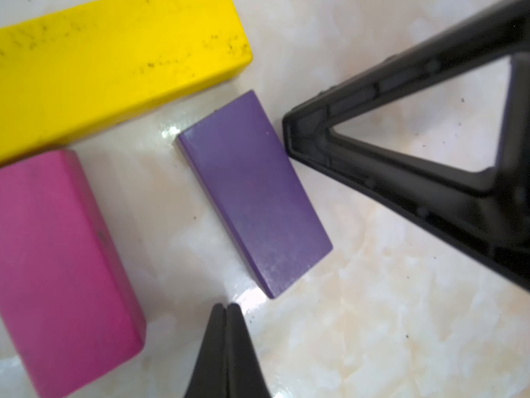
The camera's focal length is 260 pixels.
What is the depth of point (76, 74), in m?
0.07
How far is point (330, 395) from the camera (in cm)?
11.0
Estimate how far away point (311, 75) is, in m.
0.11
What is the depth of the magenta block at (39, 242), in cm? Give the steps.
Real span: about 5.9 cm
Edges: (6, 166), (99, 376)
Span in the image = sqrt((99 - 6)^2 + (376 - 166)^2) = 230 px
Distance = focal length * real span / span in the image = 260 * 5.9 / 230 = 6.7 cm
